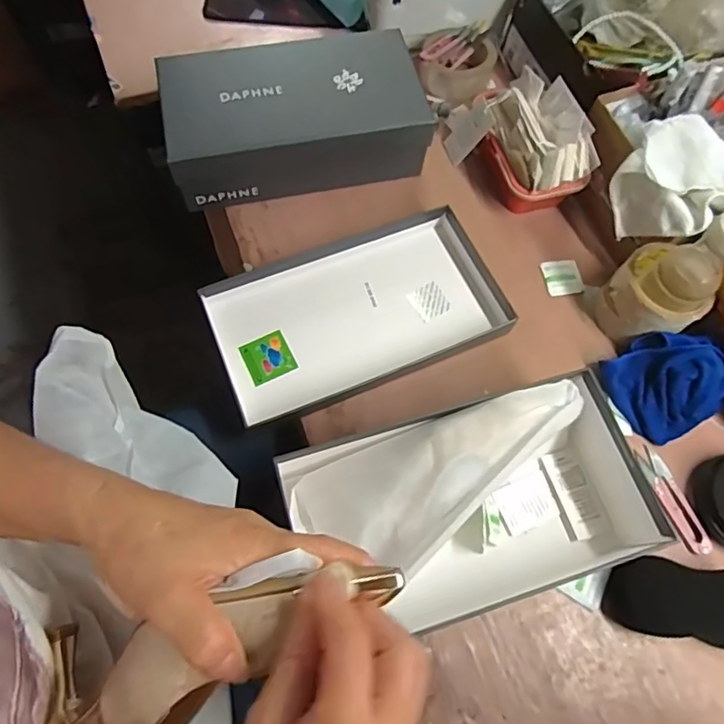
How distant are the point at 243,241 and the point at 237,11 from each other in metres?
0.40

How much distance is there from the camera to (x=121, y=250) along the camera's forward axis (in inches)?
53.27

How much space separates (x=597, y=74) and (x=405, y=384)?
1.380 ft

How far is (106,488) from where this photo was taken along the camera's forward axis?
0.32 m

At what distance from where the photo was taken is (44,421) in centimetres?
39.4

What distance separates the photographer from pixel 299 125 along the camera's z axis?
60.0 centimetres

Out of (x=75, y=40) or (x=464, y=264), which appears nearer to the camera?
(x=464, y=264)

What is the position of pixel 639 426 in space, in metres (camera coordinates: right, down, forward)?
(0.281, 0.063, 0.578)

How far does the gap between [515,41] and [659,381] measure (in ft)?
1.68

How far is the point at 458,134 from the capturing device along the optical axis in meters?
0.69

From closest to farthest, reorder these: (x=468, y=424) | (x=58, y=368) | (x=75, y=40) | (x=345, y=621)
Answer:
(x=345, y=621) < (x=58, y=368) < (x=468, y=424) < (x=75, y=40)

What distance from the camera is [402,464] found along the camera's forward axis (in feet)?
1.58

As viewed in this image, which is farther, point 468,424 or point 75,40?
point 75,40

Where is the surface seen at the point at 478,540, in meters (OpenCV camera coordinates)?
(0.107, 0.164, 0.533)

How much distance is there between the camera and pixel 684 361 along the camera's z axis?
558 mm

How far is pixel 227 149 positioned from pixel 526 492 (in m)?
0.47

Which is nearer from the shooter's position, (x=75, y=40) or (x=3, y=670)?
(x=3, y=670)

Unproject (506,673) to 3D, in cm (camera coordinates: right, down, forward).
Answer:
(12.3, 26.5, 50.4)

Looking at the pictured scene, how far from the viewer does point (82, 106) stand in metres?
1.43

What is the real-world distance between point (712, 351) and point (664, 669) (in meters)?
0.29

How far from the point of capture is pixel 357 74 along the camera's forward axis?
62.6 centimetres

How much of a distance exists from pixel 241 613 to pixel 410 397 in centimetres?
33.9

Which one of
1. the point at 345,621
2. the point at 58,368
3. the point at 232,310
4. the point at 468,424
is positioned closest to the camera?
the point at 345,621
